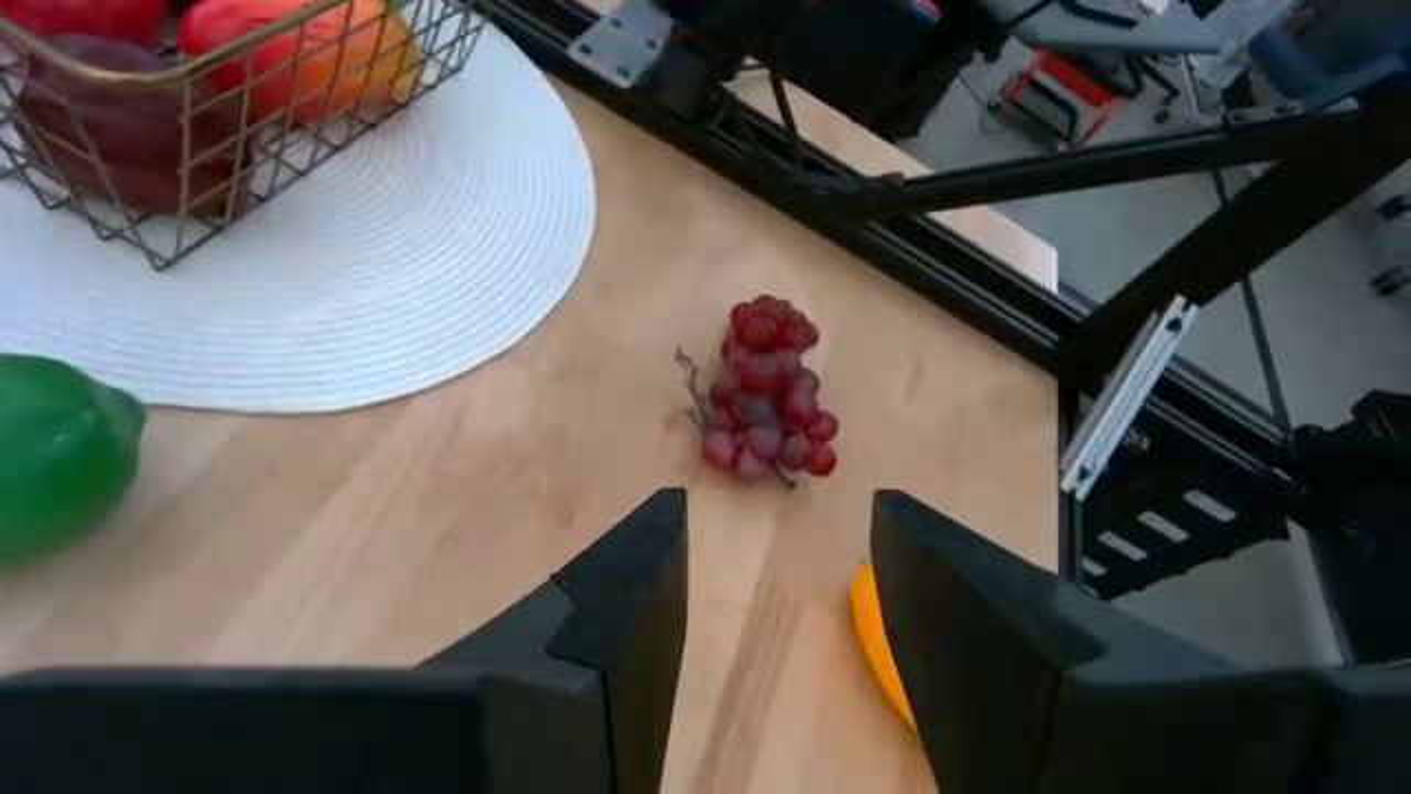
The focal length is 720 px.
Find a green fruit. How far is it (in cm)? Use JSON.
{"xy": [71, 420], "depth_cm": 22.6}
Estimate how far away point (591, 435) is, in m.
0.361
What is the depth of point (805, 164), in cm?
55.0
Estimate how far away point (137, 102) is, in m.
0.271
